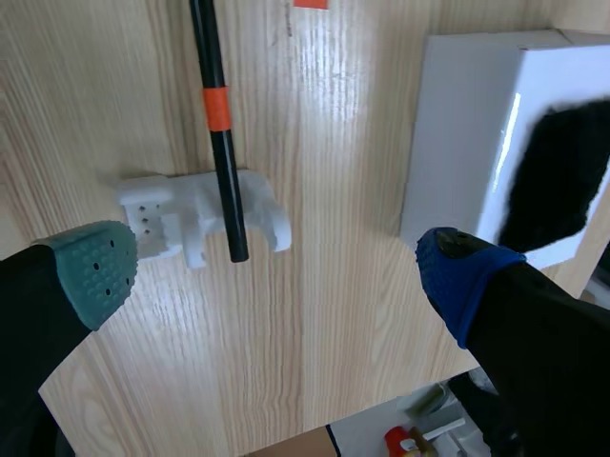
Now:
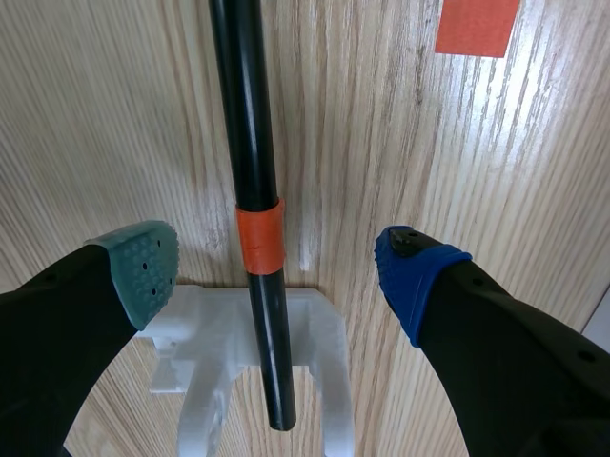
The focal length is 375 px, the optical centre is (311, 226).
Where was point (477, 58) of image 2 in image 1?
[315, 9]
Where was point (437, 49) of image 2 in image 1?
[295, 4]
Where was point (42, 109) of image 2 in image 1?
[56, 42]
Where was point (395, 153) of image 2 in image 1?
[282, 67]
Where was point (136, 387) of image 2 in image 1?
hidden
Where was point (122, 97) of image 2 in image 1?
[115, 34]
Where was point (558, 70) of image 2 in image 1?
[354, 16]
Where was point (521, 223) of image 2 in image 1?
[357, 109]
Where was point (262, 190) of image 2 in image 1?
[218, 74]
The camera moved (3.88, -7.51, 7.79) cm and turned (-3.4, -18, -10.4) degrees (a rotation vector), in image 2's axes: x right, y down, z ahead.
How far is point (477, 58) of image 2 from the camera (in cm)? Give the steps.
In image 1: (315, 9)
Lens distortion: small
Without the rotation = (315, 9) rotated by (3.4, 18, 10.4) degrees = (487, -23)
Shift in y = -23 - 58 = -81 px
Pixels from centre = -23 - 226 = -249 px
Depth = (focal length · move down - pixels from centre · move ahead) / shift = (375 · (-7.51) - (-249) · 7.79) / (-81) = (-2816.25 - (-1939.71)) / (-81) = -876.54 / (-81) = 10.8 cm
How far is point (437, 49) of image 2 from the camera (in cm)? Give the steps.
In image 1: (295, 4)
Lens distortion: small
Without the rotation = (295, 4) rotated by (3.4, 18, 10.4) degrees = (464, -29)
Shift in y = -29 - 49 = -78 px
Pixels from centre = -29 - 226 = -255 px
Depth = (focal length · move down - pixels from centre · move ahead) / shift = (375 · (-7.51) - (-255) · 7.79) / (-78) = (-2816.25 - (-1986.45)) / (-78) = -829.8 / (-78) = 10.6 cm
